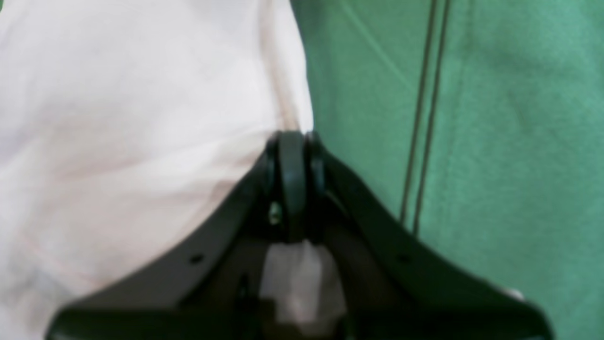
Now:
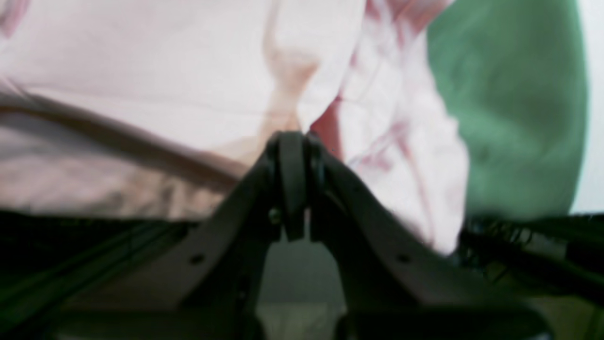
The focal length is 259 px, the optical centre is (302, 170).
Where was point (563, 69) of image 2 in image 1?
out of view
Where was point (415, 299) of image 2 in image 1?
on the gripper
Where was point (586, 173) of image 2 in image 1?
out of view
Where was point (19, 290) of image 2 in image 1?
out of view
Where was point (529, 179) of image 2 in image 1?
out of view
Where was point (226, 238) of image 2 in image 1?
on the gripper
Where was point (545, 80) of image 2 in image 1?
out of view
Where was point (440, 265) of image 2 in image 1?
on the gripper
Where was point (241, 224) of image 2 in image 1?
on the gripper
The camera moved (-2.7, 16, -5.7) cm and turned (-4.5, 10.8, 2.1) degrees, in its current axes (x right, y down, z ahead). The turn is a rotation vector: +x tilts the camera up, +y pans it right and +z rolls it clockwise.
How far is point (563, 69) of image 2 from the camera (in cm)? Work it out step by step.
In image 1: out of view, so can't triangulate
Estimated depth: about 19.5 cm
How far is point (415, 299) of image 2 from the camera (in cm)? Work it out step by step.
In image 1: it moves with the camera, so can't triangulate
Estimated depth: about 4.7 cm
